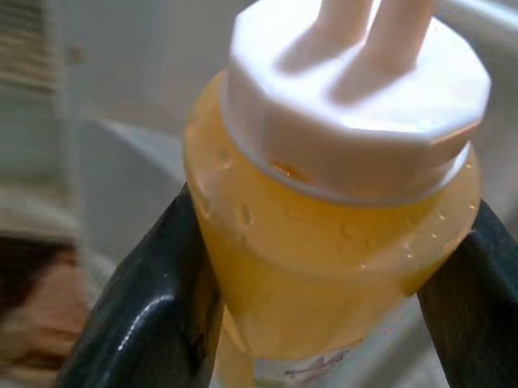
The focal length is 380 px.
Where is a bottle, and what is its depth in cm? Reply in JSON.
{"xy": [310, 245], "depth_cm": 5.6}
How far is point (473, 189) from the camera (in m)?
0.07
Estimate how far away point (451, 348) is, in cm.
7.2
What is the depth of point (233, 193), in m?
0.06
